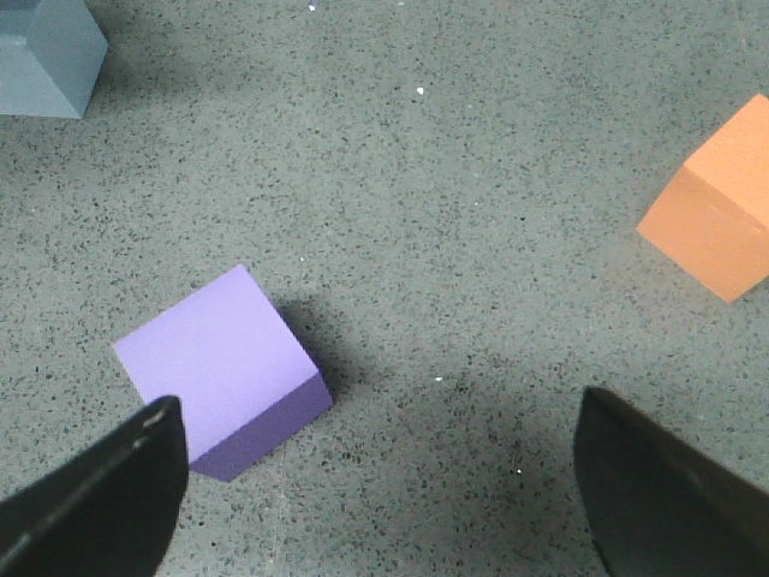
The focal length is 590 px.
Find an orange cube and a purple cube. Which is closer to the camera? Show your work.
Orange cube: pixel (715, 230), depth ≈ 27.7 cm
Purple cube: pixel (222, 367), depth ≈ 23.4 cm
Comparison: 23.4 < 27.7
Closer to the camera: purple cube
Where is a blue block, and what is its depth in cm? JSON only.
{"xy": [43, 54], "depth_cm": 32.1}
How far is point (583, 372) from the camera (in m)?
0.29
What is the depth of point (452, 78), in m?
0.37
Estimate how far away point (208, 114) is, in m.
0.36
